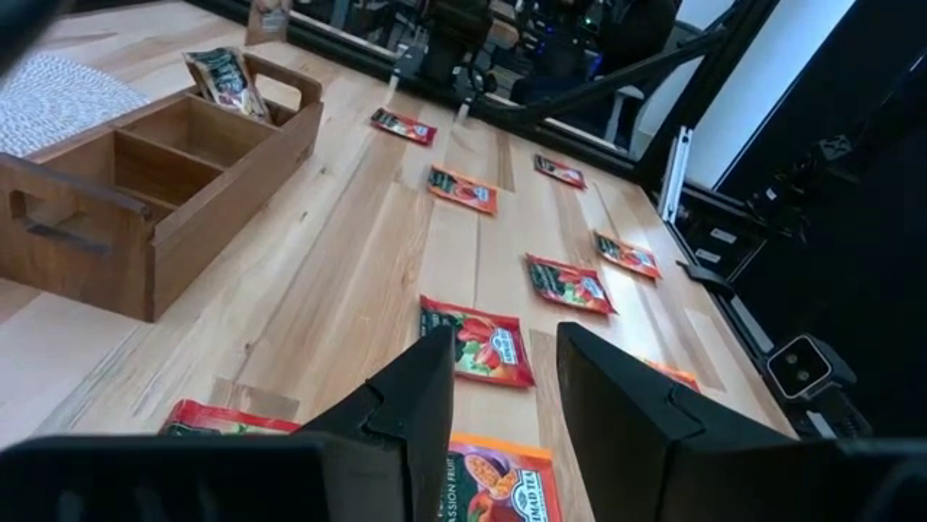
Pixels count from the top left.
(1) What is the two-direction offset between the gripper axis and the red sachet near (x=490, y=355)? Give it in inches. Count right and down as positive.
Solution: [0.2, 4.0]
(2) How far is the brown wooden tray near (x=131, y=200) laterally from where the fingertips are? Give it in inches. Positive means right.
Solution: -6.1
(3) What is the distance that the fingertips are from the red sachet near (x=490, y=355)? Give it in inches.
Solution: 7.7
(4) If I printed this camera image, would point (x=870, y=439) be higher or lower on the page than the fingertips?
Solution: lower
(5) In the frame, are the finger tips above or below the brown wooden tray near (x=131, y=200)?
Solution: below
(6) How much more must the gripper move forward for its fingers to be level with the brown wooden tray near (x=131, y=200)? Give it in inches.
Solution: 4.0
